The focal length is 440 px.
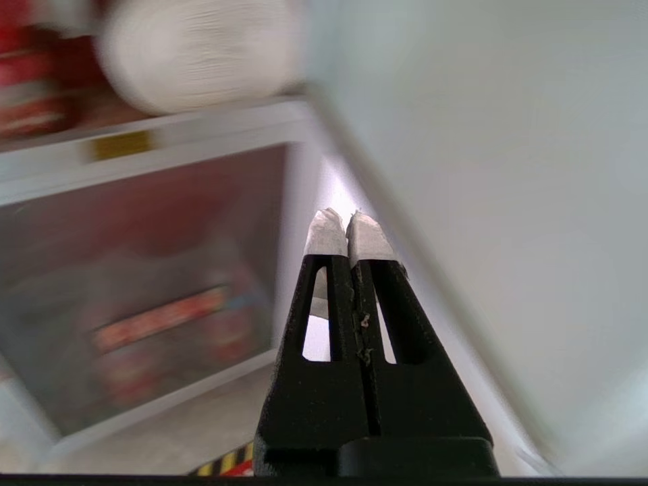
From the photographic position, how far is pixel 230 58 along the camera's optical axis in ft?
2.076

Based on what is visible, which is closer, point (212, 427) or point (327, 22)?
point (327, 22)

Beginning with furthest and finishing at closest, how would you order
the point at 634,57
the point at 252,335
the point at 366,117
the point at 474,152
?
the point at 252,335 > the point at 366,117 > the point at 474,152 > the point at 634,57

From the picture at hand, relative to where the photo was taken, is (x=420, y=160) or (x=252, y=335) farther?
(x=252, y=335)

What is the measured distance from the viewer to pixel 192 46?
59.6 centimetres

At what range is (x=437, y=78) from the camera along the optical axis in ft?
1.583

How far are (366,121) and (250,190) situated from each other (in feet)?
0.879

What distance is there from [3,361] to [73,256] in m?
0.259

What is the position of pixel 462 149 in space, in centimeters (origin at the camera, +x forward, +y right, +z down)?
(48.6, 15.1, -10.2)

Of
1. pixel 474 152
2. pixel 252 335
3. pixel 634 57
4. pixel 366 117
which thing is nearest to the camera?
pixel 634 57

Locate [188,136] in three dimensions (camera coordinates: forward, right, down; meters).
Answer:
(0.639, -0.197, -0.156)

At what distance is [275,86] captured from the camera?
2.270ft

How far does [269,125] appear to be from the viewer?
0.700 metres

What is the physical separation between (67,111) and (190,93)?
0.167 metres

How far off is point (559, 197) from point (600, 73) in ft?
0.357

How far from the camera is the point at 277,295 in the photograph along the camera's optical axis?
1.071 meters

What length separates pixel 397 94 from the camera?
538 millimetres

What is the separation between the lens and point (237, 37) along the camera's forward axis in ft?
2.027

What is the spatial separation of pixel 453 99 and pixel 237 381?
1.152 meters

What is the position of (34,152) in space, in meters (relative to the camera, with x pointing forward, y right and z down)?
(0.536, -0.360, -0.113)

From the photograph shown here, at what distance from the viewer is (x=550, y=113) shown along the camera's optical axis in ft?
1.290

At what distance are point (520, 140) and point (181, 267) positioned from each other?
0.622 meters

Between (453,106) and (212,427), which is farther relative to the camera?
(212,427)
